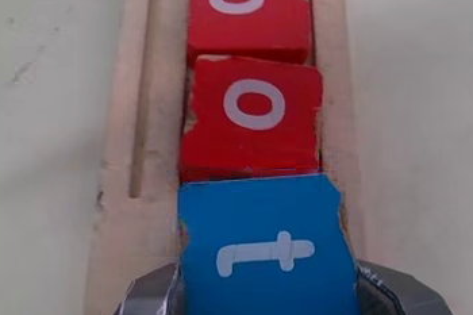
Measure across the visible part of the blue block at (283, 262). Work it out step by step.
True size ≈ 3.0 cm
Endpoints: (183, 270), (352, 258)
Size in the image = √((352 - 183)² + (270 - 258)²) = 169 px
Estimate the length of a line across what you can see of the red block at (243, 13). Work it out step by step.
True size ≈ 2.8 cm
Endpoints: (189, 13), (310, 13)
Size in the image = 310 - 189 = 121 px
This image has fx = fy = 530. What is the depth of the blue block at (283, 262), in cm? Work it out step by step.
Depth = focal length · true size / size in the image = 530 · 3.0 / 169 = 9.4 cm
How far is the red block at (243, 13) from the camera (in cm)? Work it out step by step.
Depth = focal length · true size / size in the image = 530 · 2.8 / 121 = 12.3 cm
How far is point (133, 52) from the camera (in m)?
0.134
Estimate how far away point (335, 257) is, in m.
0.093
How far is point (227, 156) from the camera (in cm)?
11.0
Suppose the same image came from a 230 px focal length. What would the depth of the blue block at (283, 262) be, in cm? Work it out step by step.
Depth = focal length · true size / size in the image = 230 · 3.0 / 169 = 4.1 cm
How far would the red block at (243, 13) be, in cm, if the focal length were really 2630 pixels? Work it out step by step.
Depth = focal length · true size / size in the image = 2630 · 2.8 / 121 = 60.9 cm
